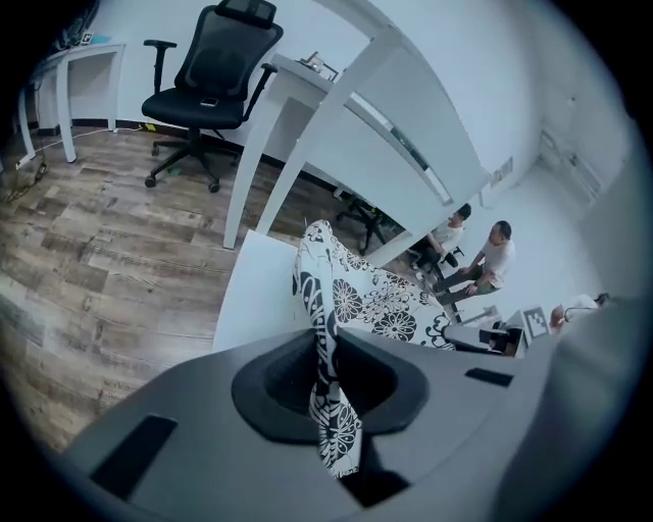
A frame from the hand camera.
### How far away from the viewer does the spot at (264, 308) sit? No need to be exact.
256 mm

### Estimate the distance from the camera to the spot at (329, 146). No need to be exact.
209 mm

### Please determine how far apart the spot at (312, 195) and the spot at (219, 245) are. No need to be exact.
984 mm

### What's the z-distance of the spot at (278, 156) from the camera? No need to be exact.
1182 mm

